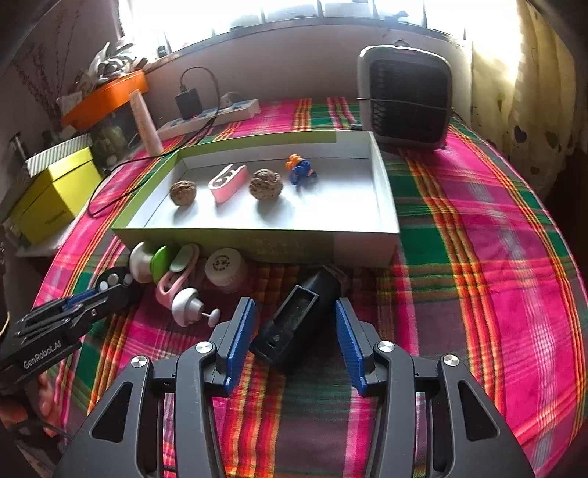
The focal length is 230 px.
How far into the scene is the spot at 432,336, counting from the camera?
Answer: Around 109 mm.
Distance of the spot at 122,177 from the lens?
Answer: Approximately 337 mm.
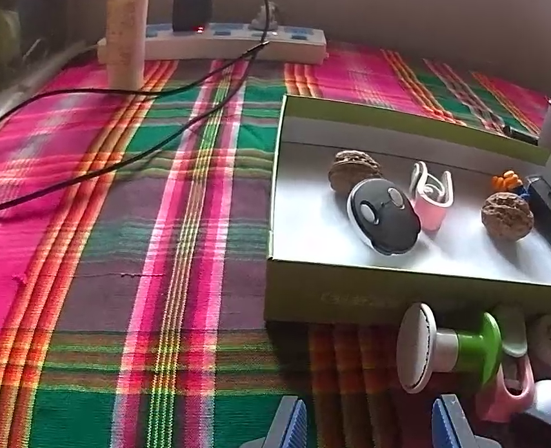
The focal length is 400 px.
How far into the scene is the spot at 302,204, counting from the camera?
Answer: Around 215 mm.
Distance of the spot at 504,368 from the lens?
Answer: Approximately 126 mm.
